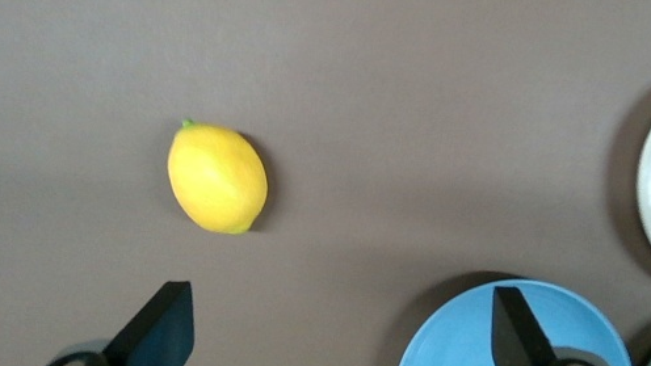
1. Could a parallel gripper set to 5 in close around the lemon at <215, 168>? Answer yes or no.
Yes.
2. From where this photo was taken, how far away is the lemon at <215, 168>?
Approximately 327 mm.
